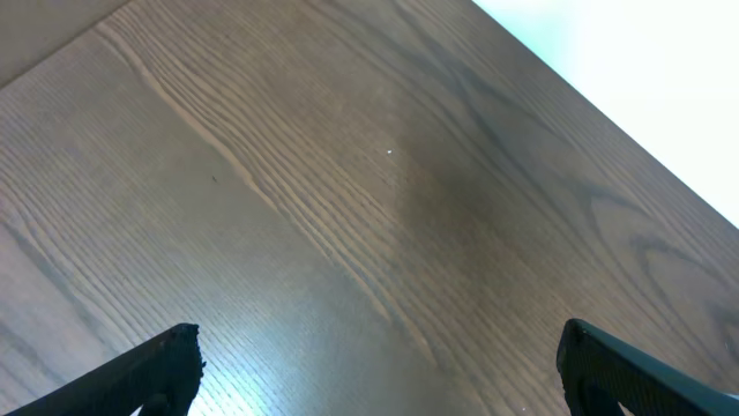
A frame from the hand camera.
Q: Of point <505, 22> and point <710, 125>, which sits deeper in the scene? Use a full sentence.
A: In terms of distance to the camera, between point <505, 22> and point <710, 125> the larger belongs to point <505, 22>.
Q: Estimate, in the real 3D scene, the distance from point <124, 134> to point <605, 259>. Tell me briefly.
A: From point <124, 134> to point <605, 259> it is 53.9 centimetres.
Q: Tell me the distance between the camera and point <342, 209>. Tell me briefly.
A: Point <342, 209> appears at a camera distance of 39.7 centimetres.
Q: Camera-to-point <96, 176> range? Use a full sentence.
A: In this image, the depth of point <96, 176> is roughly 37.6 centimetres.
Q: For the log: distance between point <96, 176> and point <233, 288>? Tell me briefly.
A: As the crow flies, point <96, 176> to point <233, 288> is 18.2 centimetres.
